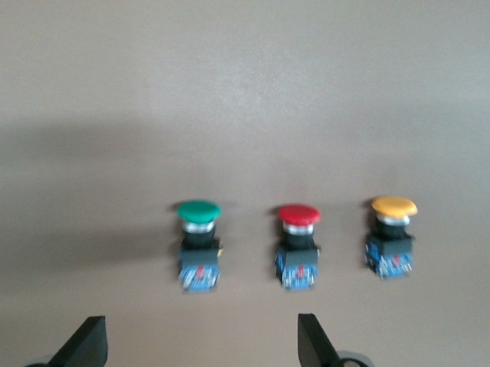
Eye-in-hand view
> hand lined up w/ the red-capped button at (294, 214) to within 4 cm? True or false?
False
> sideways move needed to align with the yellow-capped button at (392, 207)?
17.4 cm right
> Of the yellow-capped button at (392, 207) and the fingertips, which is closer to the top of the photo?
The yellow-capped button at (392, 207)
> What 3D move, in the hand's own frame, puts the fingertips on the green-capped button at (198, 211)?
0.9 cm left; 3.8 cm up; 12.0 cm forward
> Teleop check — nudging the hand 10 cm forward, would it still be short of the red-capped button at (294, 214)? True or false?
True
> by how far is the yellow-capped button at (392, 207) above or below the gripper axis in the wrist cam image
3.8 cm up
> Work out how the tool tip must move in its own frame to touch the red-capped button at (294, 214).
7.8 cm right; 3.3 cm up; 13.9 cm forward
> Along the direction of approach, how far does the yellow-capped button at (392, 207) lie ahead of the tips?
About 14.9 cm
